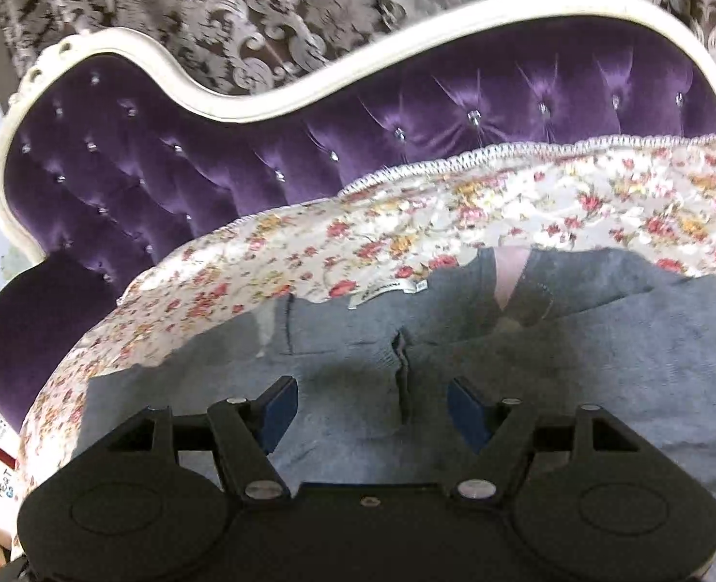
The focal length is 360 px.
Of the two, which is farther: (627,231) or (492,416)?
(627,231)

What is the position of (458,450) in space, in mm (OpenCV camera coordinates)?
(43, 69, 143)

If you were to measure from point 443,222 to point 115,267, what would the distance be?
0.58 meters

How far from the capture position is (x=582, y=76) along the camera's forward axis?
0.966 ft

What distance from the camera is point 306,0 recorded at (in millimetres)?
384

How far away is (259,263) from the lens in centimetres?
38.2

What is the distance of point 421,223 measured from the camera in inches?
12.31

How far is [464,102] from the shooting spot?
0.36 metres

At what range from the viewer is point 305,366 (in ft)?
0.74

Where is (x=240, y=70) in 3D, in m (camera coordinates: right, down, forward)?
(-0.178, -0.329, 0.446)

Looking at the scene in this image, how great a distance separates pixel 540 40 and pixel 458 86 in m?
0.12

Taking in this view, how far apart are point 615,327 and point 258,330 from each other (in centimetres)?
24.3

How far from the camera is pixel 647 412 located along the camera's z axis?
11.4cm

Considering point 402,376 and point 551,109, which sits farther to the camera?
point 551,109

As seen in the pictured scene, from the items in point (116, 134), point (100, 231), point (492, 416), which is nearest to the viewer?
point (492, 416)

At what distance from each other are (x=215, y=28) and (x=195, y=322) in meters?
0.42

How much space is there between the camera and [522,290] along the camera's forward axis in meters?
0.20
